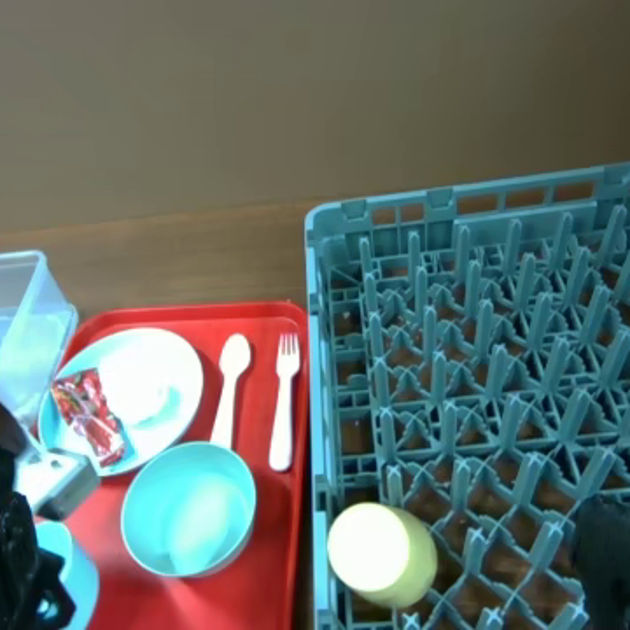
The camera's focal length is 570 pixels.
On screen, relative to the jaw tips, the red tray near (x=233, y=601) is lower.
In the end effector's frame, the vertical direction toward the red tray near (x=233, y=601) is down.
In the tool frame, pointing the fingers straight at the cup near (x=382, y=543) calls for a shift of 5.1 centimetres to the right and 22.8 centimetres down.
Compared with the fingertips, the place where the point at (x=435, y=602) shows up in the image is lower.
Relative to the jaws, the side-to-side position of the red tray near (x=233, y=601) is 6.1 centimetres to the left.
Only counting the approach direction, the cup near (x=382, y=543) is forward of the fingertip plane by 21.1 centimetres.
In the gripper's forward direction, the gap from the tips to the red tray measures 25.7 centimetres.
